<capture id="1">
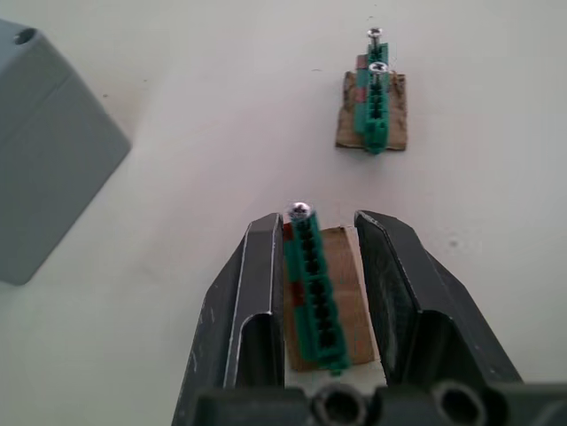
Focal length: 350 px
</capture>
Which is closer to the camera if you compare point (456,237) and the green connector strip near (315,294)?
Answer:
The green connector strip near (315,294).
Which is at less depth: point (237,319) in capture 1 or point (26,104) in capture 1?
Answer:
Point (237,319) in capture 1.
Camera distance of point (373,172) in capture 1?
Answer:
12.7cm.
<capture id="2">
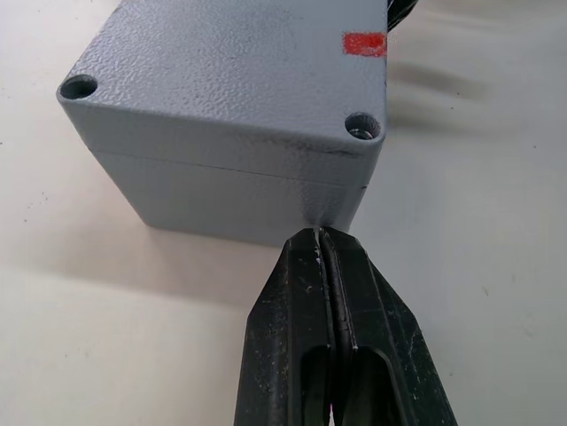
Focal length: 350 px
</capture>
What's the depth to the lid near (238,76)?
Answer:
7.7cm.
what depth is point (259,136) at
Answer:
7.1cm.
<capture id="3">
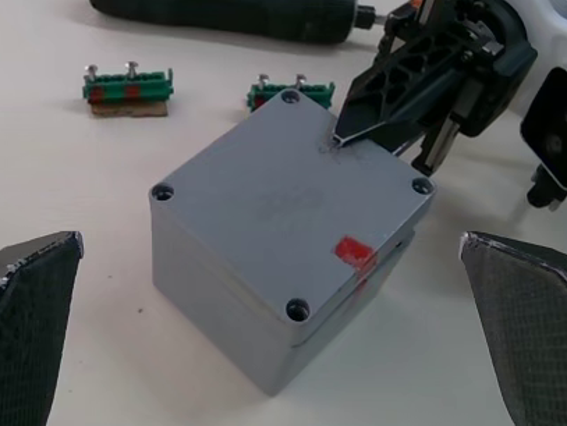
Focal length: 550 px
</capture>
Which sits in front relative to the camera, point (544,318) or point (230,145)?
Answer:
Point (544,318).
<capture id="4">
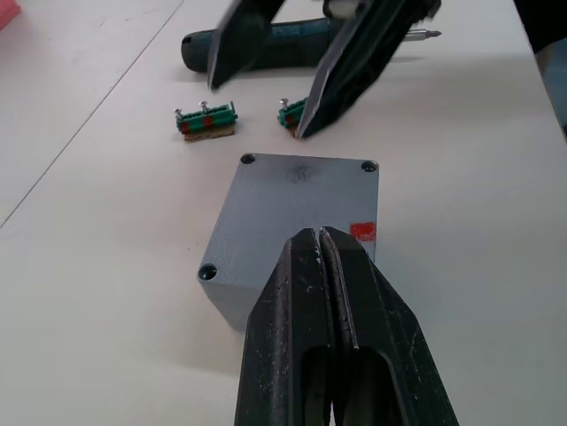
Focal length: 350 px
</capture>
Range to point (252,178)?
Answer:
17.2cm.
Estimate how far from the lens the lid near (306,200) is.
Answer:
15.9cm.
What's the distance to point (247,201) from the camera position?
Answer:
16.3cm.
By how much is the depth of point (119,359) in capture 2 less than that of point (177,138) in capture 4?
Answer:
18.3cm.
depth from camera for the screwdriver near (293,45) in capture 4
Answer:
30.5cm.
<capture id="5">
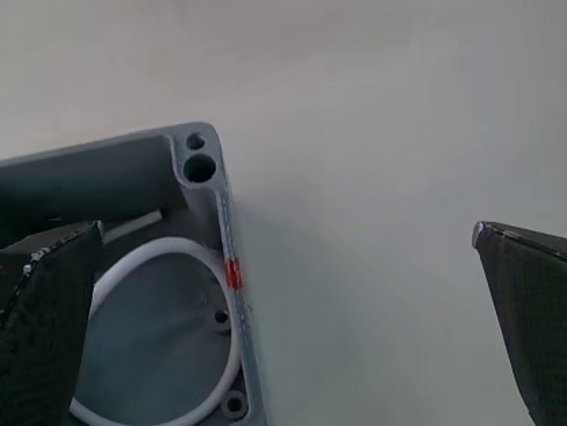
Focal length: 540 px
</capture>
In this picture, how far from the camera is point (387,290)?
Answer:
14.6cm.
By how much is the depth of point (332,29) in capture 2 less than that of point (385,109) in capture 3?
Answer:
12.2cm.
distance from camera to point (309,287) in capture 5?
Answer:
14.8cm.
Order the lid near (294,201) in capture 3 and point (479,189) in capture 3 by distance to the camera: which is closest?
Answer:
The lid near (294,201) in capture 3.
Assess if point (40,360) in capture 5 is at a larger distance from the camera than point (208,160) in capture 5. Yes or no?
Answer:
No.
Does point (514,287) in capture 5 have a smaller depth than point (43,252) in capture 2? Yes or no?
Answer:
Yes.
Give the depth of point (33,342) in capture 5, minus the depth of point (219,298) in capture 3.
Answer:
-11.8cm.
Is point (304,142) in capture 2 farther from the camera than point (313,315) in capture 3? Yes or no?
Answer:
No.
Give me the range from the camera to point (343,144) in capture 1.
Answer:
13.4cm.
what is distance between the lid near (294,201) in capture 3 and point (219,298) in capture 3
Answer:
4.2cm.
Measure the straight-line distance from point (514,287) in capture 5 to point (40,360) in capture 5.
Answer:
7.5cm.
